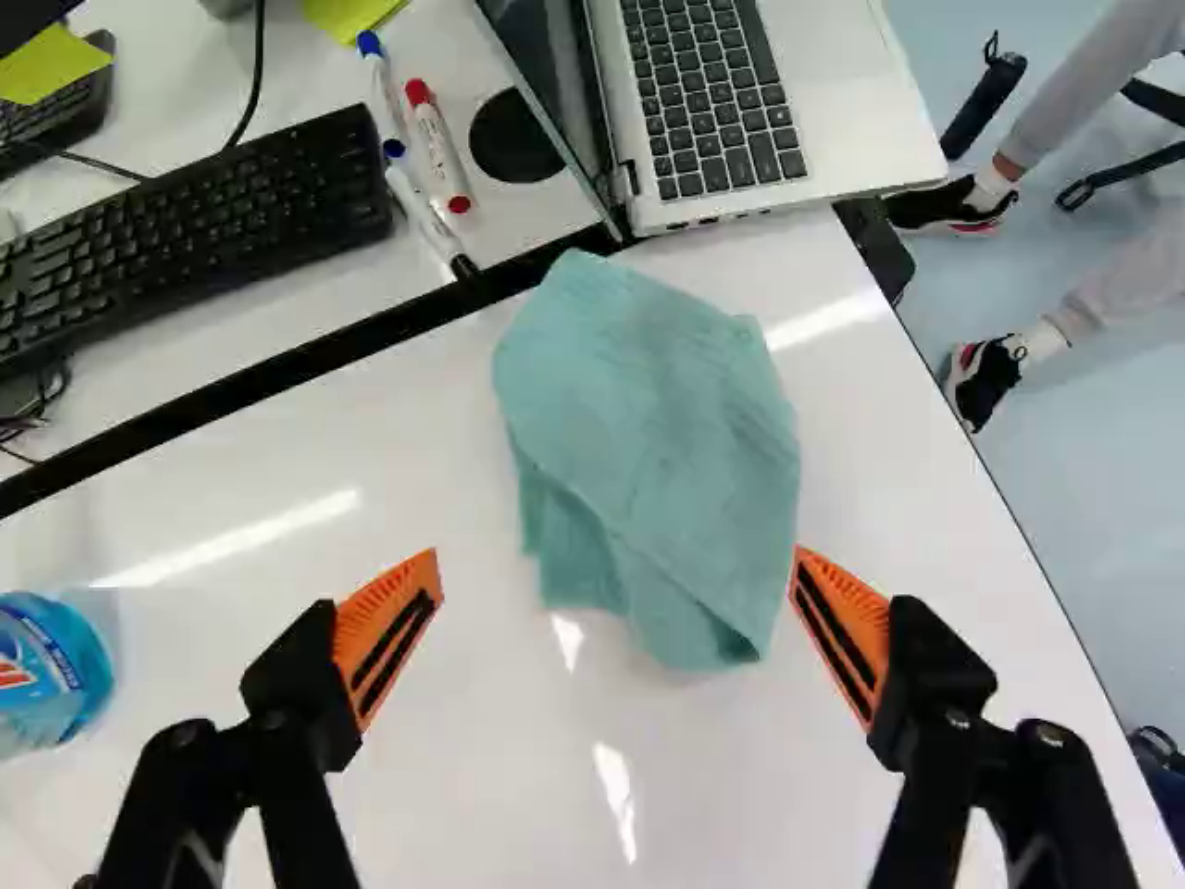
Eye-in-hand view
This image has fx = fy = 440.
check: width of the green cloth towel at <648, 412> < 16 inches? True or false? True
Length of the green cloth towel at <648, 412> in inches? About 10.0 inches
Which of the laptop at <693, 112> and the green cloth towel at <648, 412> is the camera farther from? The laptop
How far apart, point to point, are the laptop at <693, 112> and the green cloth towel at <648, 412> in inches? About 9.4 inches
